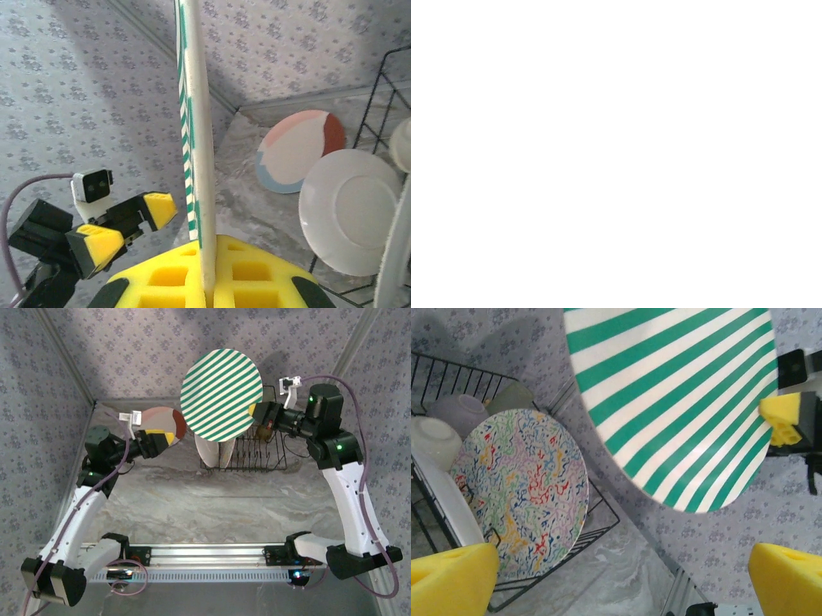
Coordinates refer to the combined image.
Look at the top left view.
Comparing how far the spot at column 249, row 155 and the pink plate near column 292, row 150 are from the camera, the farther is the spot at column 249, row 155.
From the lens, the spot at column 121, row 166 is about 799mm away.
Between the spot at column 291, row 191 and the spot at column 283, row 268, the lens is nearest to the spot at column 283, row 268.
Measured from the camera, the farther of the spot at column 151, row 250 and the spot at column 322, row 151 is the spot at column 151, row 250.
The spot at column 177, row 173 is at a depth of 914mm.
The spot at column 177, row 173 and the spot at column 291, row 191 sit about 438mm from each other.
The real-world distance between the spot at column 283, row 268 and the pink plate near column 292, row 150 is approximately 648mm.
